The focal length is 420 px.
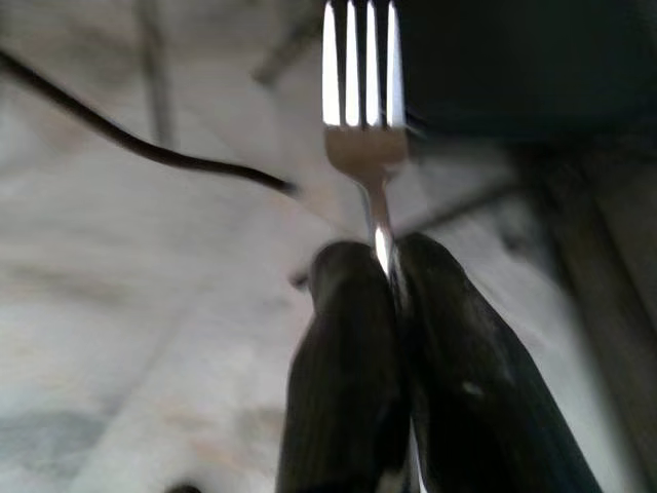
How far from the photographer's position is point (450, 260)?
81mm

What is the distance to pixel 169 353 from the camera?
2.118 feet

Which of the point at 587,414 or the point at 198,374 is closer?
the point at 198,374

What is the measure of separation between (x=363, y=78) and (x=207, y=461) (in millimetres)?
644

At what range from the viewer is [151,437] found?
60.5 centimetres

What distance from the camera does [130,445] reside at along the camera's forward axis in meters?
0.598

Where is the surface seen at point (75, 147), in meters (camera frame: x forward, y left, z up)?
(0.793, 0.489, 0.185)

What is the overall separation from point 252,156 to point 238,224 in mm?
138

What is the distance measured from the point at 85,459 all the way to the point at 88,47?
0.739 meters

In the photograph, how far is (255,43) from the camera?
874 mm

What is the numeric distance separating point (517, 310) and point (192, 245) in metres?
0.638

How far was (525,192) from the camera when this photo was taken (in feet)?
2.844

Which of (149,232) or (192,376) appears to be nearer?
(192,376)

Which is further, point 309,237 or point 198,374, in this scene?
point 309,237

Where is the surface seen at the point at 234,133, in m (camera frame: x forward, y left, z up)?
(0.815, 0.187, 0.217)

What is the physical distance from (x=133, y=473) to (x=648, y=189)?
960 mm

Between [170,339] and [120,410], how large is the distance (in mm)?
119

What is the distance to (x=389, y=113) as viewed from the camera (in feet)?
0.377

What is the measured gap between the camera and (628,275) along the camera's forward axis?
0.750 metres

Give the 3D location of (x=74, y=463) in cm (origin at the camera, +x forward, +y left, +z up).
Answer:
(58.0, 35.8, -30.9)

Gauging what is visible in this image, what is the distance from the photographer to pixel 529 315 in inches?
32.20
